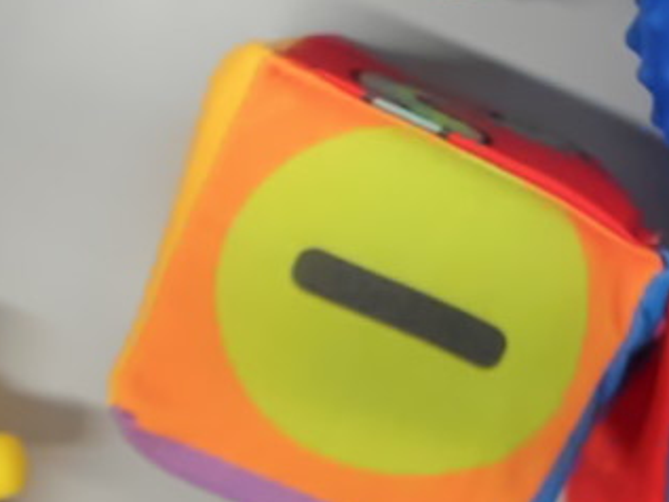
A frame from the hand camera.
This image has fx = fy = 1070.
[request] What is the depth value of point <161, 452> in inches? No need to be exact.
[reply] ~8 inches
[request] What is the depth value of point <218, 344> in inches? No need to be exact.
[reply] ~7 inches
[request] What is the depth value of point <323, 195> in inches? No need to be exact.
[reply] ~7 inches
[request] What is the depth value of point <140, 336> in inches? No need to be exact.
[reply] ~7 inches
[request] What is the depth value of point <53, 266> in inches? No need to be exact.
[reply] ~10 inches
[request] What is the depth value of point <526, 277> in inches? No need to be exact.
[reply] ~7 inches
